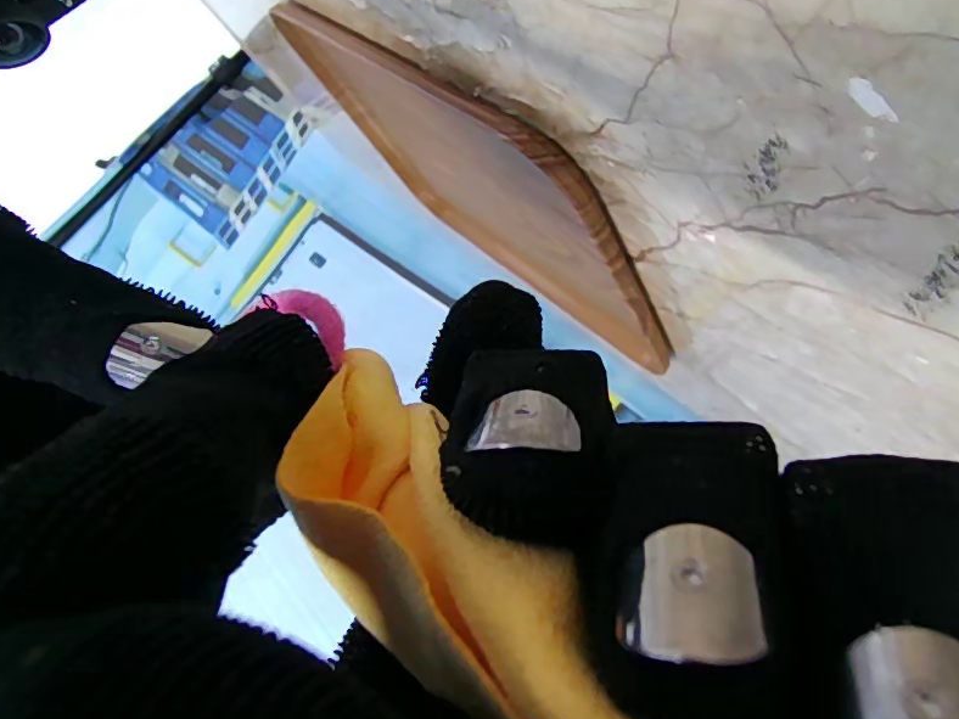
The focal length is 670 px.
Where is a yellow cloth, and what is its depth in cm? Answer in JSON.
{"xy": [459, 595], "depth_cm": 7.7}
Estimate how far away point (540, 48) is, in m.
0.230
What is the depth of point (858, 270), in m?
0.196
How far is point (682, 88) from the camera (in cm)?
18.7
